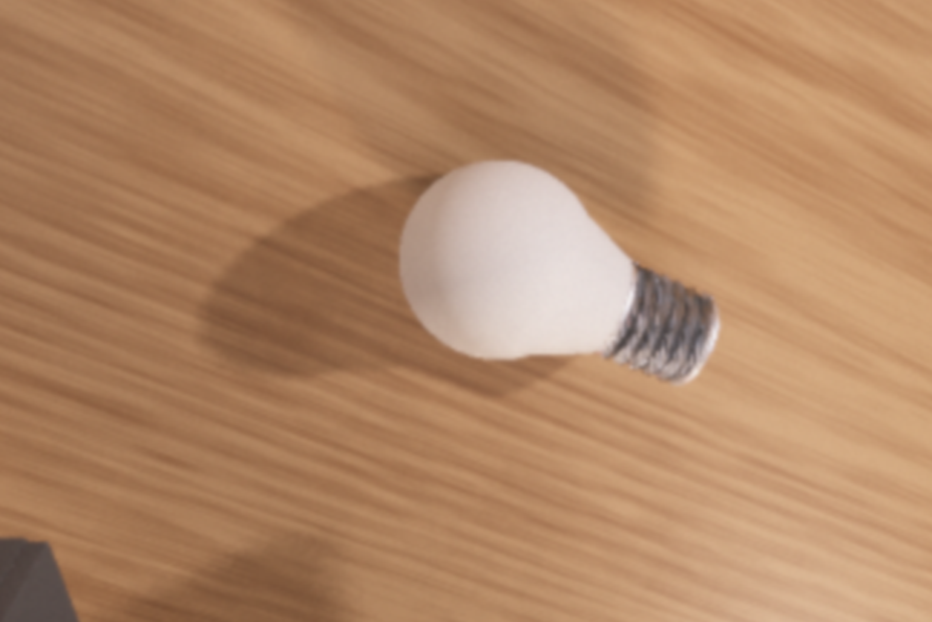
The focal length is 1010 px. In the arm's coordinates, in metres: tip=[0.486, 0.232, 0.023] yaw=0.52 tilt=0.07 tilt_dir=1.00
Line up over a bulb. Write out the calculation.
Bulb: at (542, 277)
Where the gripper would land: (526, 332)
Offset right in the image ≈ 0.001 m
Offset up in the image ≈ 0.019 m
Image right, in the arm's axes = (cos(yaw), sin(yaw)) = (cos(0.52), sin(0.52)) = (0.868, 0.497)
Image up, in the arm's axes = (-sin(yaw), cos(yaw)) = (-0.497, 0.868)
Move = offset right · image right + offset up · image up = 0.001 · (0.868, 0.497) + 0.019 · (-0.497, 0.868) = (-0.009, 0.017) m
New position = tip + move = (0.486, 0.232) + (-0.009, 0.017) = (0.477, 0.249) m
Distance to move = √((-0.009)² + 0.017²) = 0.019 m
Lined up before the move (within 0.02 m)? 0.019 < 0.02, so yes
